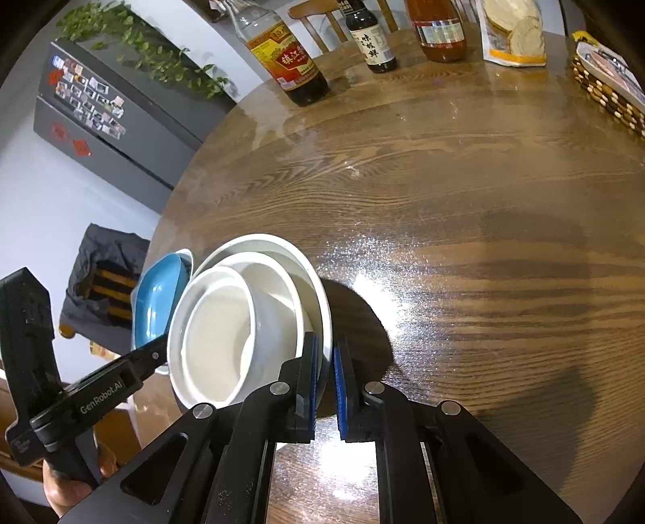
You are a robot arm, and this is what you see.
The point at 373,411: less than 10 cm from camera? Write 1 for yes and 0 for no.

1

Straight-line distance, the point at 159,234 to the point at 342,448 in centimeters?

Between the point at 159,234 and the point at 342,448, the distance is 47.1 cm.

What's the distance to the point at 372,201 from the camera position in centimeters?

From the viewpoint of this photo, the point at 372,201 is 19.4 cm away.

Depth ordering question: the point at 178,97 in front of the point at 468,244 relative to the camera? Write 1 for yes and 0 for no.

0

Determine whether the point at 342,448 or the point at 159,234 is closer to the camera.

In this photo, of the point at 342,448 and the point at 159,234, the one closer to the camera is the point at 342,448.

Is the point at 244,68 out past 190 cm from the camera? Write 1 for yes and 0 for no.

0

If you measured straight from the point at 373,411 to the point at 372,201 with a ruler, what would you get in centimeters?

The distance separating the point at 373,411 and the point at 372,201 is roughly 16.3 cm.

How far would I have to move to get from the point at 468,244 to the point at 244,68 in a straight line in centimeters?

The 3D distance between the point at 468,244 and the point at 244,68 comes to 139.1 cm.

